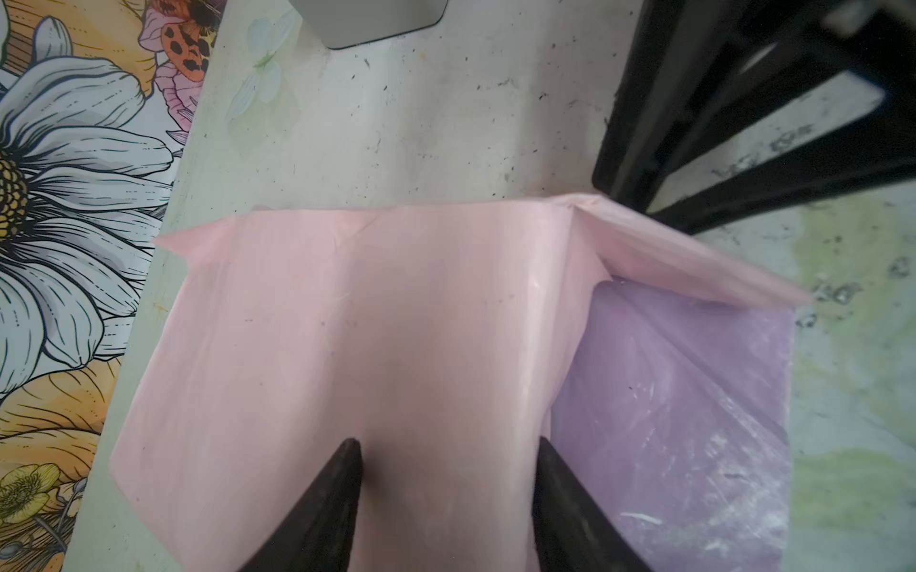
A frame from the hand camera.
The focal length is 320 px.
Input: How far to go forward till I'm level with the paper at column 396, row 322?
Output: approximately 1.9 centimetres
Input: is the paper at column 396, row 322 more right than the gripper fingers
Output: no
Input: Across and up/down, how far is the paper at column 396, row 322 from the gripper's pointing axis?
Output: left by 1.4 centimetres / up by 3.3 centimetres
